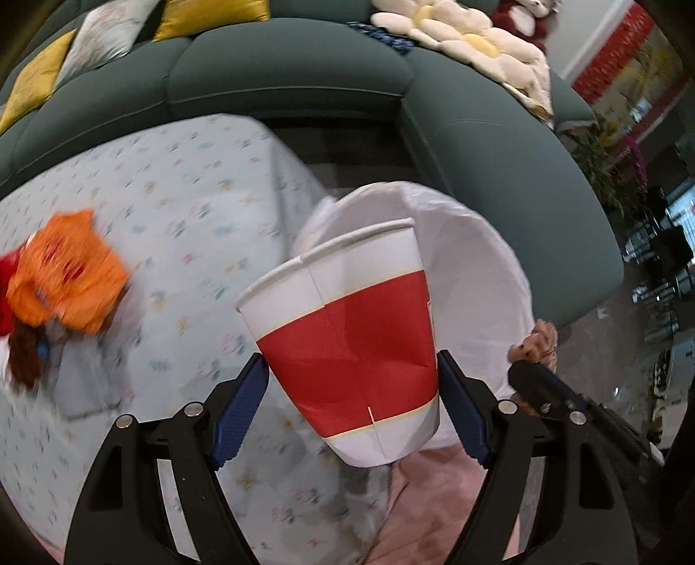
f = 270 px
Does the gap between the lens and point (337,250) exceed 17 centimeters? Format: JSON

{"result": false}

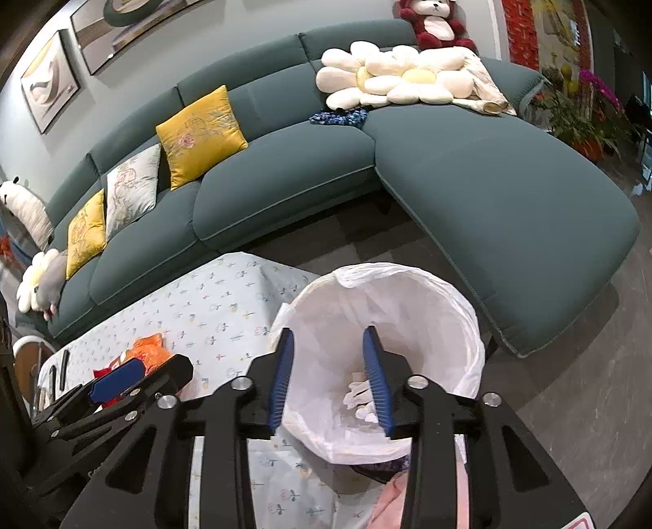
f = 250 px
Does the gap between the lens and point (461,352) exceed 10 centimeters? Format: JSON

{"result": true}

